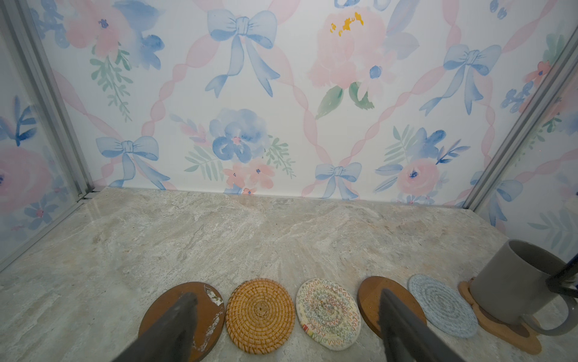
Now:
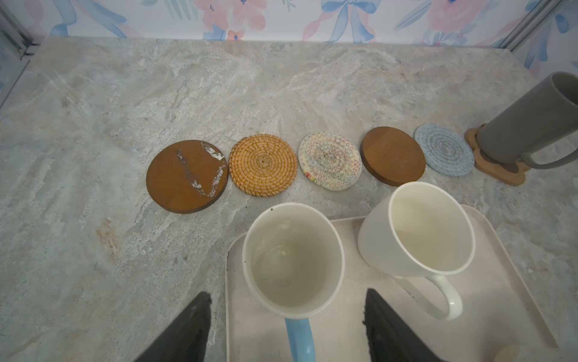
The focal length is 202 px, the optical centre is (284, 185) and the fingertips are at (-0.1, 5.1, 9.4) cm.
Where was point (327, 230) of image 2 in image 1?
out of view
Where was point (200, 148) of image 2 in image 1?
[201, 291]
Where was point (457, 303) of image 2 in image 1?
out of view
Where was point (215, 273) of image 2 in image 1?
out of view
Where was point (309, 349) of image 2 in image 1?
out of view
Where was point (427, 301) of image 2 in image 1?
out of view
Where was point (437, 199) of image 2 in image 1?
out of view
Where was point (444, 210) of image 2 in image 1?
out of view
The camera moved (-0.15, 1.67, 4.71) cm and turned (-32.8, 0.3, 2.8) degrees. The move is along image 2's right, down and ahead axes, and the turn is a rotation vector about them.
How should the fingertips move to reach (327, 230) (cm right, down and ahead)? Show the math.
Match in image 1: out of view, so can't triangulate
Depth: about 17.7 cm
Right of the camera: about 3.8 cm
Down from the camera: about 3.7 cm
Offset = (right, down, depth) - fingertips = (3.8, 3.7, 17.7) - (-0.1, 5.1, 9.4) = (3.9, -1.4, 8.3) cm
Between the fingers? no
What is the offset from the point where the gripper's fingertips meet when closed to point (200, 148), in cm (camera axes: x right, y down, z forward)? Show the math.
Match in image 1: (201, 291)
Lens distortion: small, but non-square pixels can throw off triangulation
Depth: about 30.7 cm
Right of the camera: about -12.8 cm
Down from the camera: about -5.2 cm
Offset = (right, down, depth) - fingertips = (-12.8, -5.2, 30.7) - (-0.1, 5.1, 9.4) = (-12.7, -10.3, 21.3) cm
Between the fingers? no
